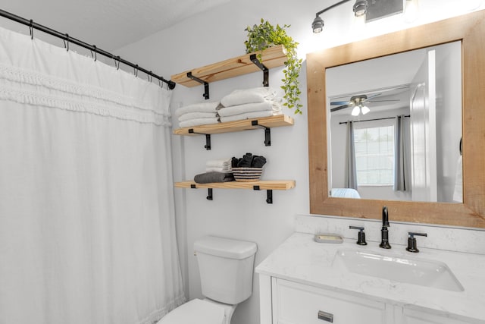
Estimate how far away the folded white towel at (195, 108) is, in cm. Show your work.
Endpoints: (175, 111), (219, 106)
Actual size: about 27.5 cm
Size in pixels = sqrt((219 - 175)^2 + (111 - 106)^2) = 44 px
Focal length: about 230 px
Depth = focal length * actual size / size in pixels = 230 * 27.5 / 44 = 143.8 cm
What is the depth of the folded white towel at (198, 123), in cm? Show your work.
Endpoints: (178, 124), (217, 119)
Actual size: about 25.5 cm
Size in pixels = sqrt((217 - 178)^2 + (124 - 119)^2) = 39 px
Depth = focal length * actual size / size in pixels = 230 * 25.5 / 39 = 150.4 cm
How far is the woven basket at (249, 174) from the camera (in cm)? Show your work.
Endpoints: (231, 172), (262, 172)
Actual size: about 18.0 cm
Size in pixels = 262 - 231 = 31 px
Depth = focal length * actual size / size in pixels = 230 * 18.0 / 31 = 133.5 cm
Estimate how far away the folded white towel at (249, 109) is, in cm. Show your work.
Endpoints: (217, 112), (281, 105)
Actual size: about 35.5 cm
Size in pixels = sqrt((281 - 217)^2 + (112 - 105)^2) = 64 px
Depth = focal length * actual size / size in pixels = 230 * 35.5 / 64 = 127.6 cm
